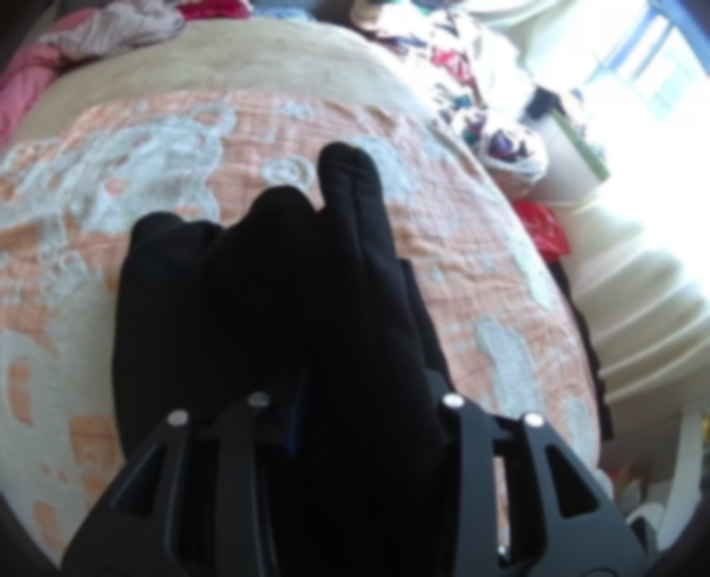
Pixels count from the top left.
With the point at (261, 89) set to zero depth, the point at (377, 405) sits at -30 cm.
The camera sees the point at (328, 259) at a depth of 9 cm.
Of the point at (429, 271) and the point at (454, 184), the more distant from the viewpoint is the point at (454, 184).
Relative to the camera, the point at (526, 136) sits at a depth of 108 cm.
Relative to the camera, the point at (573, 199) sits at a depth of 109 cm.
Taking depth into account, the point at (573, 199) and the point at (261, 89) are 155 cm apart.
